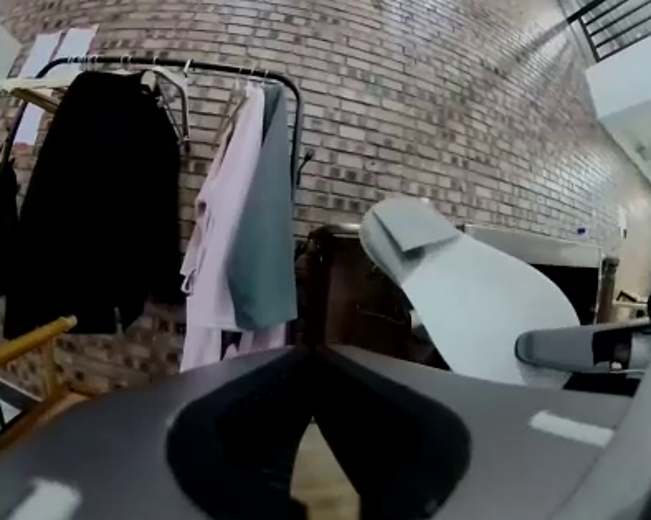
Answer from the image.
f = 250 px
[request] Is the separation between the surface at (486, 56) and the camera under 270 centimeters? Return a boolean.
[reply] True
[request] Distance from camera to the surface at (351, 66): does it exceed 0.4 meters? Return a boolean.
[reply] True
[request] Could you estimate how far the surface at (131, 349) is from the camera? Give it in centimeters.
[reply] 79.2 centimeters from the camera.
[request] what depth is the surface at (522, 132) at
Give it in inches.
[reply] The depth is 48.0 inches.
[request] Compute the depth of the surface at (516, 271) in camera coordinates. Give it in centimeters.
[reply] Approximately 19.8 centimeters.
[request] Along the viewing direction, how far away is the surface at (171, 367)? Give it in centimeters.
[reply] The depth is 82.6 centimeters.
